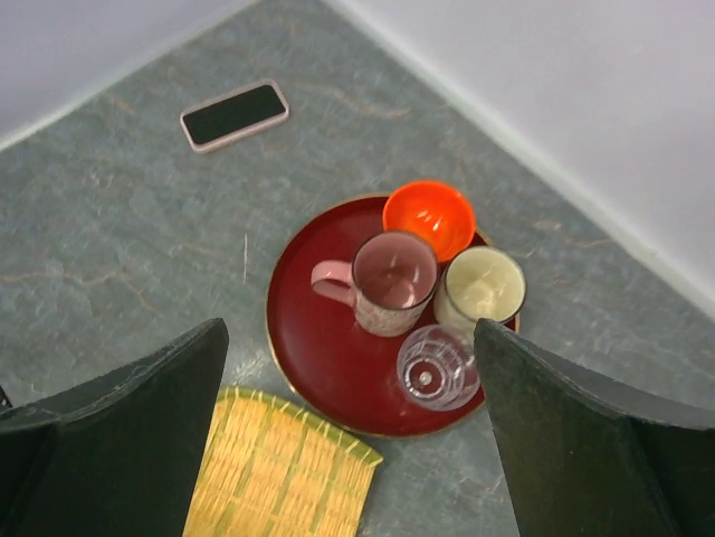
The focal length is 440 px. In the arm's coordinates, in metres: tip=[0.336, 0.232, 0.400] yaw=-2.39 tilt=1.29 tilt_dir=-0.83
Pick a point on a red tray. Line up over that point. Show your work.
Red tray: at (339, 366)
Going straight down, the gripper lands at: (344, 425)
Error right in the image ≈ -0.006 m
Error up in the image ≈ 0.067 m
Image right, in the arm's axes = (cos(yaw), sin(yaw)) = (cos(-2.39), sin(-2.39)) = (-0.731, -0.683)
Image up, in the arm's axes = (-sin(yaw), cos(yaw)) = (0.683, -0.731)
Move = error right × image right + error up × image up = -0.006 × (-0.731, -0.683) + 0.067 × (0.683, -0.731) = (0.050, -0.045) m
Target = tip + move = (0.336, 0.232) + (0.050, -0.045) = (0.386, 0.187) m
Distance to move = √(0.050² + (-0.045)²) = 0.067 m
Already lined up (within 0.02 m)? 0.067 ≥ 0.02, so no
